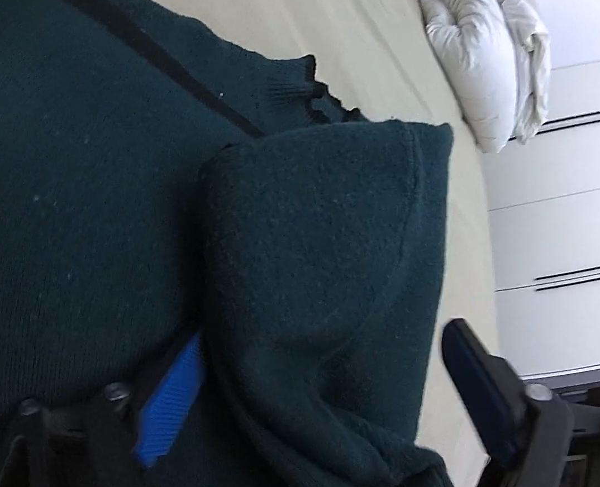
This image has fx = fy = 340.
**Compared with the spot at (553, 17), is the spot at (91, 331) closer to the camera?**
yes

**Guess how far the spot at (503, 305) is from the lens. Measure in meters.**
1.530 m

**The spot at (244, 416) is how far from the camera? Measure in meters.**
0.106 m

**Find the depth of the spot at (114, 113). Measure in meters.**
0.103 m

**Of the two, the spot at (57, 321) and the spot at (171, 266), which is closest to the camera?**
the spot at (57, 321)

